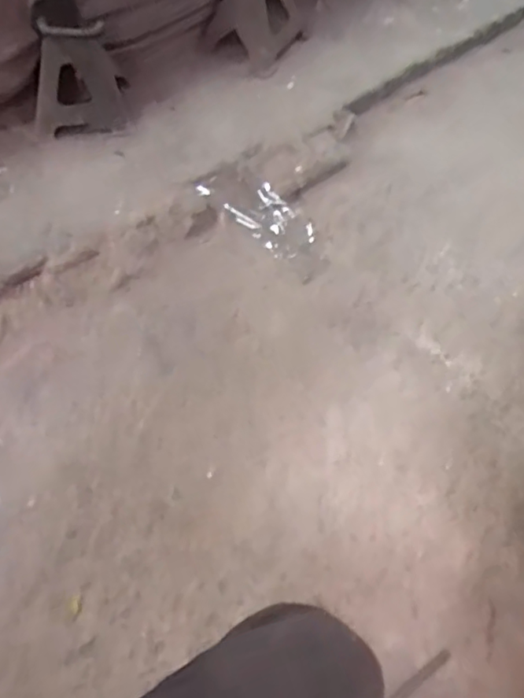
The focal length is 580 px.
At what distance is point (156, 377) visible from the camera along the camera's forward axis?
901mm

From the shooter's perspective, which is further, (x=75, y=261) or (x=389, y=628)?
(x=75, y=261)

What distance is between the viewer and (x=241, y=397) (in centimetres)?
89.8

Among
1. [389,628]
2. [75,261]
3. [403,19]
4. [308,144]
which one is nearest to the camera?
[389,628]

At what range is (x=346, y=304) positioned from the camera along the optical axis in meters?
0.984

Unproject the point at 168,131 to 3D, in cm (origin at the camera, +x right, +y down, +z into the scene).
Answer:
(-17.4, -40.8, 107.7)

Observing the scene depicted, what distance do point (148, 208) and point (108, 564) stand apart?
575 mm

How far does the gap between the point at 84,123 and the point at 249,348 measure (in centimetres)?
56.3

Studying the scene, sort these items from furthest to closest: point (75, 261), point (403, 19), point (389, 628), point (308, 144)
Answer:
1. point (403, 19)
2. point (308, 144)
3. point (75, 261)
4. point (389, 628)

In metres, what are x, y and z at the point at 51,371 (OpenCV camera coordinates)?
(-0.330, 0.034, 0.909)

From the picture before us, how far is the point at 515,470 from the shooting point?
2.811 feet

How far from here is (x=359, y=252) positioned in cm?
104.9

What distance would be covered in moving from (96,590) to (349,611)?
1.099ft

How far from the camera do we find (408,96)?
1.199 m

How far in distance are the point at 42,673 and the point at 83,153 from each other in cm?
84.4

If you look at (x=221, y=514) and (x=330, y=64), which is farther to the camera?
(x=330, y=64)

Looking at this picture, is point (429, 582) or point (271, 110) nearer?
point (429, 582)

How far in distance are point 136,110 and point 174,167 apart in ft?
0.540

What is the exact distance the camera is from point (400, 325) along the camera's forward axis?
968 millimetres

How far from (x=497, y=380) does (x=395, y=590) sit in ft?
1.168

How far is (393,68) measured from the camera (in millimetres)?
1205

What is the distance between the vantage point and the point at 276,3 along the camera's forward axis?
1.140 metres

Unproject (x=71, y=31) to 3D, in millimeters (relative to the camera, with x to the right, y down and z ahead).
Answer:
(-333, -555, 997)
